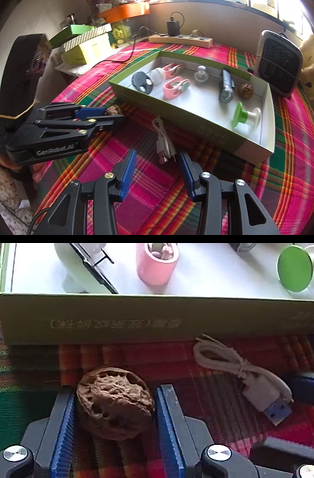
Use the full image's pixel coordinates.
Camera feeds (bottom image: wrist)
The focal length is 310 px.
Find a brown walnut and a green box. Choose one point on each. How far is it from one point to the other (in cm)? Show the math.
Brown walnut: pixel (114, 409), depth ≈ 10.4 cm
Green box: pixel (165, 321), depth ≈ 13.6 cm
Offset across the image ≈ 3.8 cm
Depth offset = 13.6 − 10.4 = 3.2 cm
Distance = √(offset across the image² + depth offset²) = √(3.8² + 3.2²) = 5.0 cm
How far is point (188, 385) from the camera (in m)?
0.143
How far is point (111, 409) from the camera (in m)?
0.104
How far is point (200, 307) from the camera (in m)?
0.131
